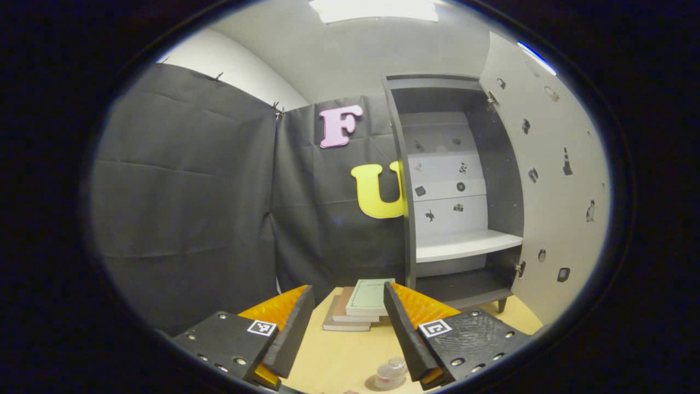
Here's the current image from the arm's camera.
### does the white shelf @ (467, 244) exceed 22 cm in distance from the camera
yes

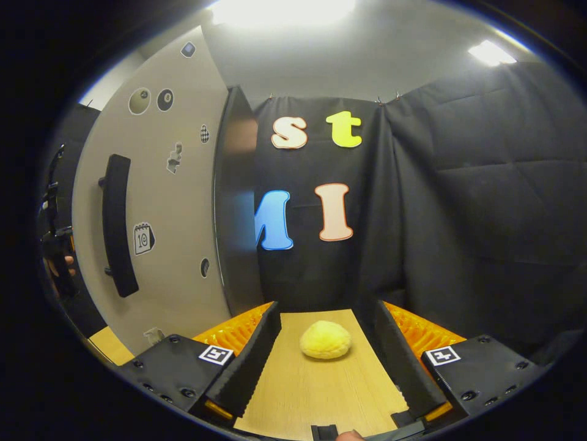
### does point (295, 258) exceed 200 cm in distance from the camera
no

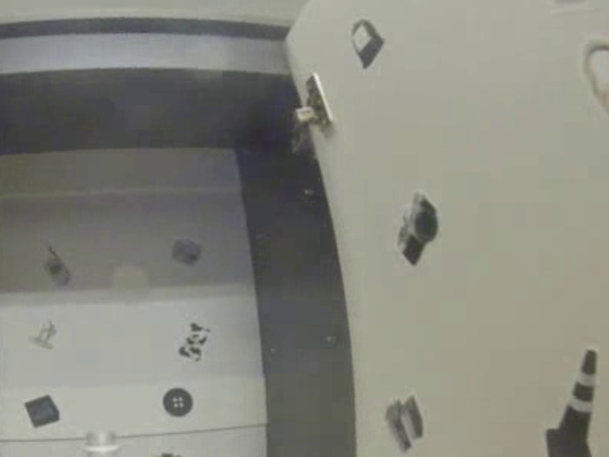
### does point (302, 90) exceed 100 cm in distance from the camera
no

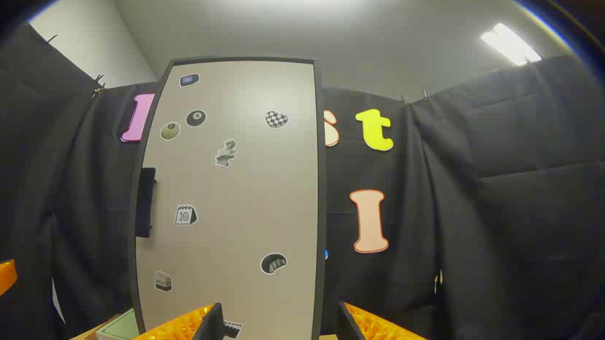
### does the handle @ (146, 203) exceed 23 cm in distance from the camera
yes

